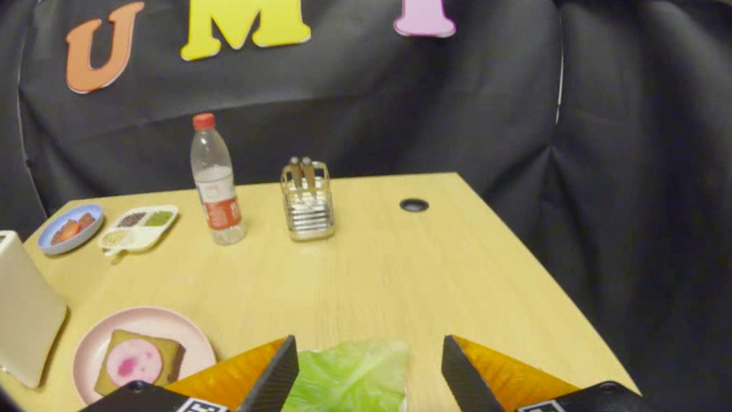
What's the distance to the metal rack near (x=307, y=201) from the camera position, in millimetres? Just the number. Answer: 472
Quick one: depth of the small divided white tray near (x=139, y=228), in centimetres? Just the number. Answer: 48.6
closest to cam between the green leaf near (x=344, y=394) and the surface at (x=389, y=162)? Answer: green leaf near (x=344, y=394)
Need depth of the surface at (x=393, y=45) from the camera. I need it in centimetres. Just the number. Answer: 68.5
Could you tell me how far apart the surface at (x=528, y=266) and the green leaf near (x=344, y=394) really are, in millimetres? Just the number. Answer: 331
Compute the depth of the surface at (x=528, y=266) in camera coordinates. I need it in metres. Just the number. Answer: 0.398
